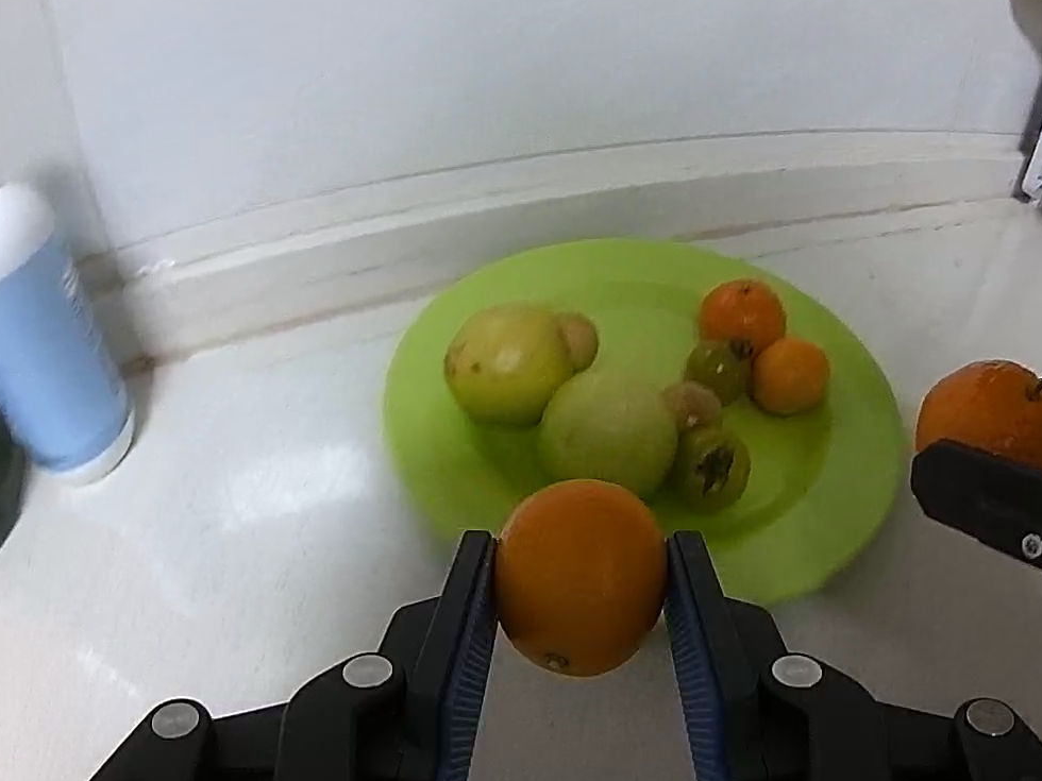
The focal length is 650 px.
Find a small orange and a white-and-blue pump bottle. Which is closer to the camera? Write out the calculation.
Small orange: at (578, 561), depth ≈ 10.4 cm
White-and-blue pump bottle: at (47, 350), depth ≈ 19.0 cm
Compare the depths: 10.4 < 19.0
Closer: small orange
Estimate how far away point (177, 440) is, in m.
0.259
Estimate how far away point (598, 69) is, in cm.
31.5
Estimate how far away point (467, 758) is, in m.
0.080
